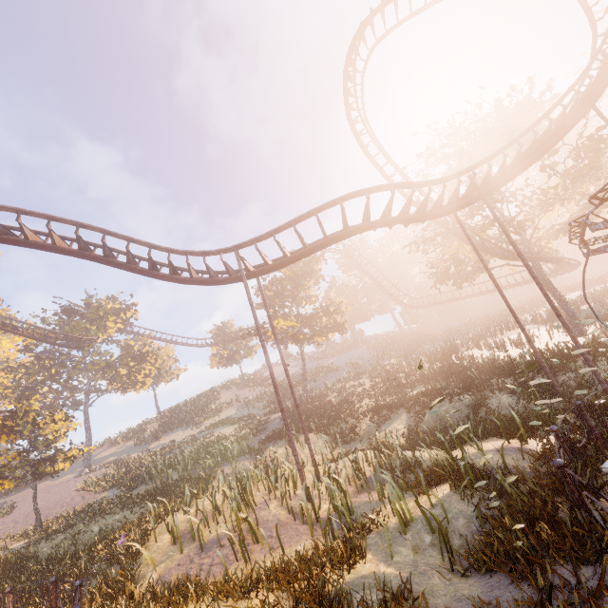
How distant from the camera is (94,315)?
36156 mm

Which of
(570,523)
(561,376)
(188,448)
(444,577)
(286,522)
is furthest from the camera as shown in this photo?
(188,448)

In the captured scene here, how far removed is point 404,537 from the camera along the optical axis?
6324mm

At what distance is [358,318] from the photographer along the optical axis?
6375 centimetres

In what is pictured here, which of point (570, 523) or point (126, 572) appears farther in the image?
point (126, 572)

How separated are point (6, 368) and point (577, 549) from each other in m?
53.9

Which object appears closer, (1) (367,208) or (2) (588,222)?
(2) (588,222)

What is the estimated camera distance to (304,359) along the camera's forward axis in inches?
1293

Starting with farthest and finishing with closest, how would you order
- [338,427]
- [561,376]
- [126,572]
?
[338,427] > [561,376] > [126,572]

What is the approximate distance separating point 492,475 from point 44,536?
20.1m

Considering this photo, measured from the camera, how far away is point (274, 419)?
29.0m

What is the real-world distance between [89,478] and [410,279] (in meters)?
65.7

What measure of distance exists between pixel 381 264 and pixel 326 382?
148ft

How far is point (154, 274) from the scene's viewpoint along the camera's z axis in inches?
516

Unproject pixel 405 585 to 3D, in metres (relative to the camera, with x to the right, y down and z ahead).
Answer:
(1.35, 3.76, 4.06)

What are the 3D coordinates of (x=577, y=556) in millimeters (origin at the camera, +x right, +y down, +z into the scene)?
(3443, 3179, 3832)

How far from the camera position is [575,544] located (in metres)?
3.92

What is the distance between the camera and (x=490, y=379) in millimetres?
15078

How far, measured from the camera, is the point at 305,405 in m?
29.7

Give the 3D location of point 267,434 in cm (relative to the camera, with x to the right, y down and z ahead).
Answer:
(-264, 943, 2195)

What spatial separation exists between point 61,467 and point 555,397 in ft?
86.3

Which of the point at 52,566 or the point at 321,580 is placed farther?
the point at 52,566

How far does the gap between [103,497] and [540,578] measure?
84.7 ft
